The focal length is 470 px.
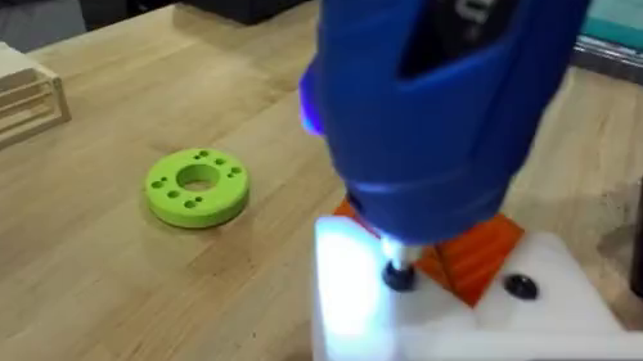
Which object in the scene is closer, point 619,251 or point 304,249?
point 304,249

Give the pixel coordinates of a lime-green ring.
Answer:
[198, 186]

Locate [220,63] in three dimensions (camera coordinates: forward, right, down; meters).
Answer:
(0.611, -0.134, -0.156)

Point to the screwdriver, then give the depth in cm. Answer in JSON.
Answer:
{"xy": [440, 71], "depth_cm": 9.5}

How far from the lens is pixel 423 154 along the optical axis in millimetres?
106

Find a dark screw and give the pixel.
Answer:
(398, 275)

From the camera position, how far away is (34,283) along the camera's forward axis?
0.325 metres

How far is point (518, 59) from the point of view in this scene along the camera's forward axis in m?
0.093

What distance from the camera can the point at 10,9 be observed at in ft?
4.238

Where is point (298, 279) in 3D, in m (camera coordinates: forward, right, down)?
(0.357, -0.017, 0.075)

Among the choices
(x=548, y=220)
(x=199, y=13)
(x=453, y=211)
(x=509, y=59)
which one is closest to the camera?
(x=509, y=59)

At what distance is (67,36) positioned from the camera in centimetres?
143.7

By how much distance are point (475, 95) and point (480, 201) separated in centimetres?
3.5

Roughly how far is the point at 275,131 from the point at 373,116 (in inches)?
16.02

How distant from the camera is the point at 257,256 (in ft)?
1.212

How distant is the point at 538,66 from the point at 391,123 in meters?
0.031

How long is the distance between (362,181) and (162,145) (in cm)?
38.6

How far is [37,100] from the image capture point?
1.485 ft

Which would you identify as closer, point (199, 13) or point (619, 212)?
point (619, 212)

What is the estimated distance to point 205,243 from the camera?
373mm
